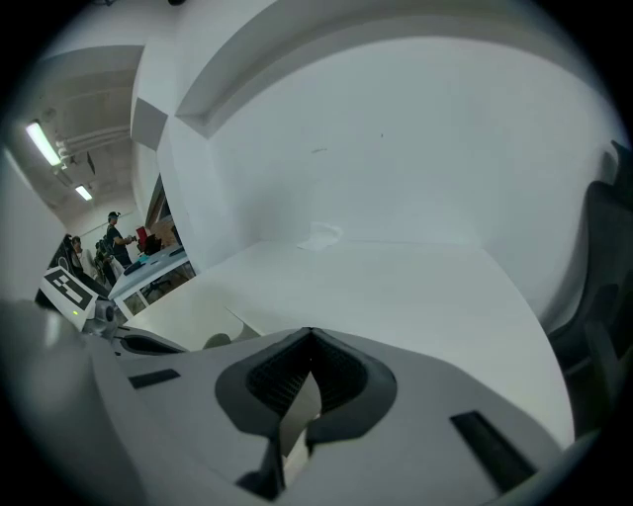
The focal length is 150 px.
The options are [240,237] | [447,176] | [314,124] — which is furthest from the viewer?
[240,237]

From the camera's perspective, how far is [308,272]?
13.78 inches

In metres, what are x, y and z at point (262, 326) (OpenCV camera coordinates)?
(-0.085, 0.117, 0.216)

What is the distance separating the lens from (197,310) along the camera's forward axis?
0.267 metres

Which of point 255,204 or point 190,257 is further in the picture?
point 190,257

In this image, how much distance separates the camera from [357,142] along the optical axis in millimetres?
318

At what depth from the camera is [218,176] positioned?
1.974 feet

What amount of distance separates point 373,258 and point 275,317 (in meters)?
0.255

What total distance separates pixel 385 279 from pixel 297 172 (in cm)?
38.9

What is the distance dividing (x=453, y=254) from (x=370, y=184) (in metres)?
0.270

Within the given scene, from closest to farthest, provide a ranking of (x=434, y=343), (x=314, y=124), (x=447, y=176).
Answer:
(x=434, y=343)
(x=447, y=176)
(x=314, y=124)

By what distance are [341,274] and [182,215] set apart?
799 mm

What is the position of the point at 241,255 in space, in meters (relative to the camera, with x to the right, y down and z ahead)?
(-0.281, 0.009, 0.530)

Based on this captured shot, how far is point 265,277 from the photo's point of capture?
360 mm

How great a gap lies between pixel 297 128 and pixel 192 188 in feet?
1.774

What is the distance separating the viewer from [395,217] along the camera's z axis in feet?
1.179

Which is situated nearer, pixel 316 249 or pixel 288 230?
pixel 316 249

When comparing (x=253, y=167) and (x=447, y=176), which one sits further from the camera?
(x=253, y=167)

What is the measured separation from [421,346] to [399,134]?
412mm

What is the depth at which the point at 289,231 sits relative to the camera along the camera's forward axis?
1.794 ft

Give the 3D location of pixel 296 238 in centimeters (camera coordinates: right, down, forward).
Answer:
(-7.4, -5.3, 54.7)

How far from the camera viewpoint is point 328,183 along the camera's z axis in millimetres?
401

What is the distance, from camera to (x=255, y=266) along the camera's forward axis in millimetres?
427
